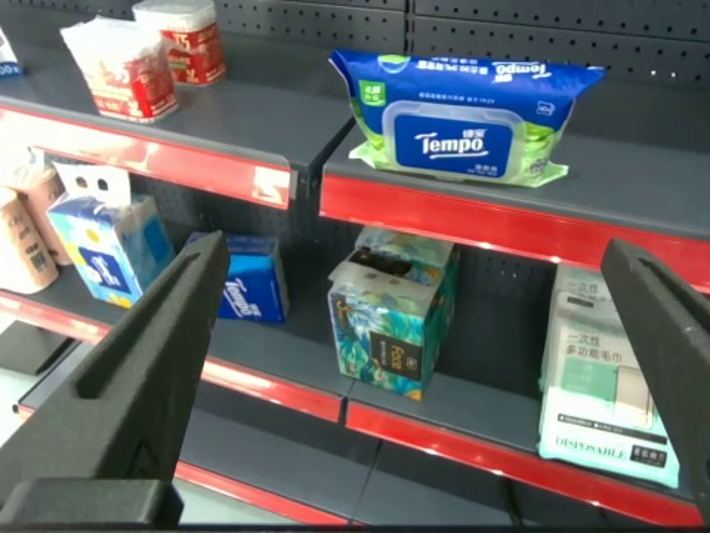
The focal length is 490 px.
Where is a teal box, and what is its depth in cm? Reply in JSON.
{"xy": [114, 239], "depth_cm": 68.5}
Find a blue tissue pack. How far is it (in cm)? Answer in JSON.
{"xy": [253, 290], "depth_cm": 72.2}
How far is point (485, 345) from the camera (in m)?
0.75
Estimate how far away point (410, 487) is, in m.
0.91
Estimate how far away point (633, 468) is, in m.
0.60
